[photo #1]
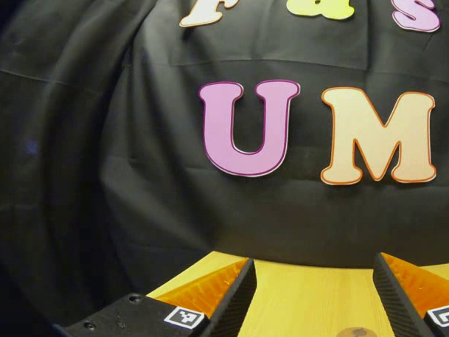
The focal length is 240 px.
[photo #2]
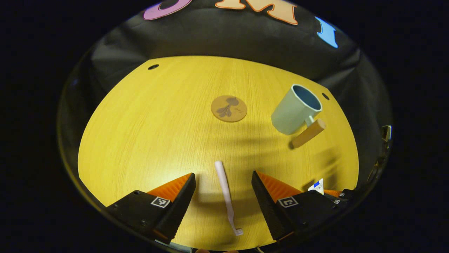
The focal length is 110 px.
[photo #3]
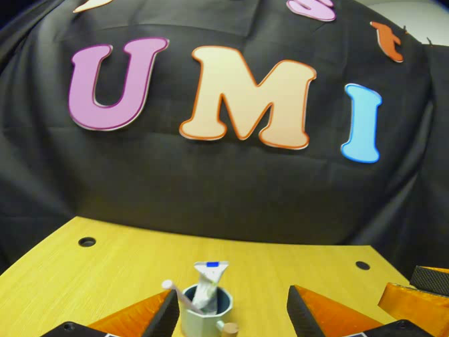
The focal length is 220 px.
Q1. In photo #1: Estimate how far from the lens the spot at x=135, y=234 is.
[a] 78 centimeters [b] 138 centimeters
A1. [a]

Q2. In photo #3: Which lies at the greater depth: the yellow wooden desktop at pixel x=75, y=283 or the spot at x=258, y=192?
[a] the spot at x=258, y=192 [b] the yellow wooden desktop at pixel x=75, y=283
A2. [a]

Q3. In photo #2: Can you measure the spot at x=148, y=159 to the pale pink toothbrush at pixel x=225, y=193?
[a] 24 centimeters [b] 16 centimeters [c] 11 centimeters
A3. [b]

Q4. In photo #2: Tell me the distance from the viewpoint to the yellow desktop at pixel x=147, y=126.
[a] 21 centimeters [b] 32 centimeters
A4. [a]

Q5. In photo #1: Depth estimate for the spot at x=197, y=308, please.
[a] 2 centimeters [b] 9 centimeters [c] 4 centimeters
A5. [b]

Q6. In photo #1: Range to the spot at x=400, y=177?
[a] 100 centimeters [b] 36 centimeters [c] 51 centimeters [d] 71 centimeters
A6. [c]

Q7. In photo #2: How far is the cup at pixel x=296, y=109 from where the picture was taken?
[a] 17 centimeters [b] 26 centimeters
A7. [a]

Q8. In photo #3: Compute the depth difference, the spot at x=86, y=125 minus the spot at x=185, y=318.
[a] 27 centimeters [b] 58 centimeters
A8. [a]

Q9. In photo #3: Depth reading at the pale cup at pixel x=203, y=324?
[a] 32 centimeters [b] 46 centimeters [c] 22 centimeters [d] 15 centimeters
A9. [c]

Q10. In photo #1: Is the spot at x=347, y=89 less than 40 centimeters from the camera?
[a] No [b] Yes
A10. [a]

